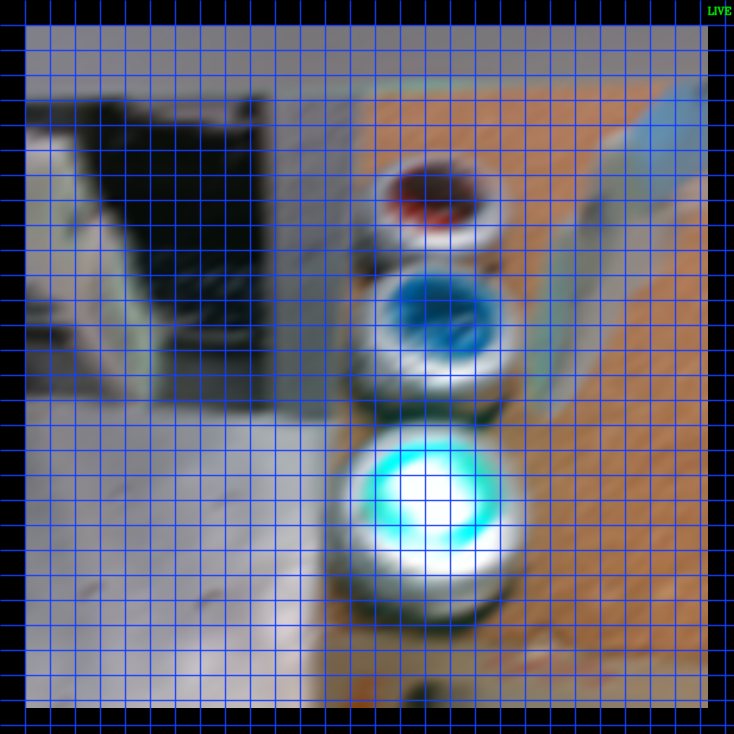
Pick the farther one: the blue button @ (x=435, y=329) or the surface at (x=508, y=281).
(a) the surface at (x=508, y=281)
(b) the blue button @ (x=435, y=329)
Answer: a
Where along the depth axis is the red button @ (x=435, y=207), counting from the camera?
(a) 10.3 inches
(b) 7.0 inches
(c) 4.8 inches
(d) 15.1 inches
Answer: d
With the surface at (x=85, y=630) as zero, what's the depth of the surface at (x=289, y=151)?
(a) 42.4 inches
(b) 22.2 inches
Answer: b
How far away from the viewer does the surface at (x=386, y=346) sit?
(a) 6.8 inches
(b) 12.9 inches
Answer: b
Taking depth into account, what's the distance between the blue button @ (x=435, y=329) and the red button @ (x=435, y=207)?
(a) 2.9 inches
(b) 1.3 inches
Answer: a
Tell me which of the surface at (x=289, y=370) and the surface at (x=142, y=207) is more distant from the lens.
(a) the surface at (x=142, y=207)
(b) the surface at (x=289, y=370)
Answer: a
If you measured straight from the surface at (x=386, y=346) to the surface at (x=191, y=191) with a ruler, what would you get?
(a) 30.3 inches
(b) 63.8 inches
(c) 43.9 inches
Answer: b
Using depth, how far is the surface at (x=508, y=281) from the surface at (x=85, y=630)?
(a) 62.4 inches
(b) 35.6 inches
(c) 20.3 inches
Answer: c
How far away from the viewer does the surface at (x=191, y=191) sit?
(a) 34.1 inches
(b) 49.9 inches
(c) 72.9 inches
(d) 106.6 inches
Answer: c
